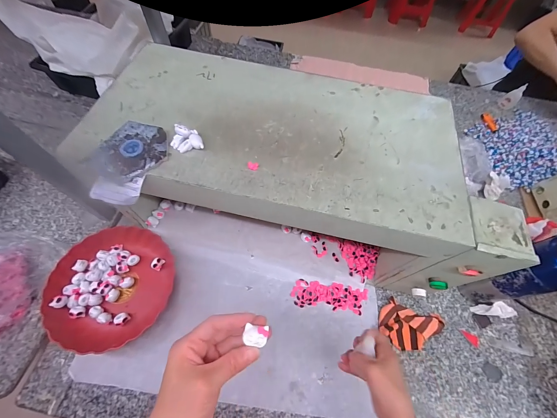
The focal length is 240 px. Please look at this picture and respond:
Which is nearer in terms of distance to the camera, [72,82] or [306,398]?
[306,398]

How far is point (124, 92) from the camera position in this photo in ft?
1.337

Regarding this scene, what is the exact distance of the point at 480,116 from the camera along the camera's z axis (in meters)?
0.852

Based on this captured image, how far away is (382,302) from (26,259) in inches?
30.49

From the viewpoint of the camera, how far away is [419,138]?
0.396m

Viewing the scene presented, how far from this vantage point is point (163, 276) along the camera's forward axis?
543 mm

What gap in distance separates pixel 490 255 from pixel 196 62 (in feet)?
1.855

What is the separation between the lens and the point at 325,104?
0.418 metres

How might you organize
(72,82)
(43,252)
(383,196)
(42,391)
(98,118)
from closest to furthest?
(383,196)
(98,118)
(42,391)
(43,252)
(72,82)

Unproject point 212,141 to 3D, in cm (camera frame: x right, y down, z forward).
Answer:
(-9.9, -10.2, 36.6)

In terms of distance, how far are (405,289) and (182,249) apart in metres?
0.516

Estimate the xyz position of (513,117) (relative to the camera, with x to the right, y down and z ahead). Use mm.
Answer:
(836, -325, 860)

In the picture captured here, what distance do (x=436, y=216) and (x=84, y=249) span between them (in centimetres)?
68.3

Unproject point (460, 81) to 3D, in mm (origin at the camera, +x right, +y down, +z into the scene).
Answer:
(1439, -1008, 1912)

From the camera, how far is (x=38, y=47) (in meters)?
0.664

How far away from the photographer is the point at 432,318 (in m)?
0.519

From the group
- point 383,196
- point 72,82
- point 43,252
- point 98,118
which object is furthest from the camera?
point 72,82

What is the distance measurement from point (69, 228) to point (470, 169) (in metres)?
1.086

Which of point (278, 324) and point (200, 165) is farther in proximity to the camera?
point (278, 324)

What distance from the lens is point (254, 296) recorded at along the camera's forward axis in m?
0.543

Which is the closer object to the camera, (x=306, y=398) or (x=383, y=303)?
(x=306, y=398)

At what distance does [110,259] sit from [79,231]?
132 mm

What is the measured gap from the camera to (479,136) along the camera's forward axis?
80.9 centimetres
